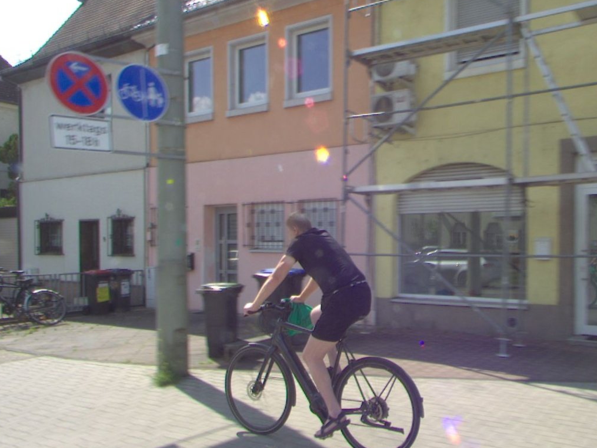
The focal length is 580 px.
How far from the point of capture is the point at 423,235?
11481 mm

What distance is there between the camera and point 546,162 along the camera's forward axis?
8215 millimetres

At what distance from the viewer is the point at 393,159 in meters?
9.94

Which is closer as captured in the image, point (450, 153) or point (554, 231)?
point (554, 231)

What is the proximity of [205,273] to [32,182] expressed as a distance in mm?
7396

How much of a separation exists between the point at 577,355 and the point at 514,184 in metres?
2.33

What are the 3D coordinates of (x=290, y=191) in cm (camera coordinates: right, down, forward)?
(-12, -60, 1147)

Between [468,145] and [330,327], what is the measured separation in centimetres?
551

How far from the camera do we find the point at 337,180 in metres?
10.7

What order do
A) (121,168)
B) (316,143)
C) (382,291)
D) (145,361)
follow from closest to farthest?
1. (382,291)
2. (145,361)
3. (316,143)
4. (121,168)

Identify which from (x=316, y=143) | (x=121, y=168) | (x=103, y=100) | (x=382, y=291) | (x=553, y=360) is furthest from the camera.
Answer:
(x=121, y=168)

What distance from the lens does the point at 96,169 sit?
620 inches

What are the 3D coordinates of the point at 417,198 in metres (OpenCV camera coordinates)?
(2.07, -0.43, 9.77)

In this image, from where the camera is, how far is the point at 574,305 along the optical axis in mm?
7906

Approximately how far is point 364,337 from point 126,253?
11.9m

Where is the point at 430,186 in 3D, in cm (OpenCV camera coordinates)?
(189, -51, 803)

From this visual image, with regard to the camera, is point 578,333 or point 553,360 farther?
point 578,333

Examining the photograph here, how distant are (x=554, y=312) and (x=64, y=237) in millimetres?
12992

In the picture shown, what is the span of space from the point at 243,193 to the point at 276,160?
111cm

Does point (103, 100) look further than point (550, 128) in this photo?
No

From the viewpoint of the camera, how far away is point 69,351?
344 inches

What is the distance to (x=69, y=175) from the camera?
1645cm

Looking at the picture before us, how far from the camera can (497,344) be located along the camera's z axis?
7.93m
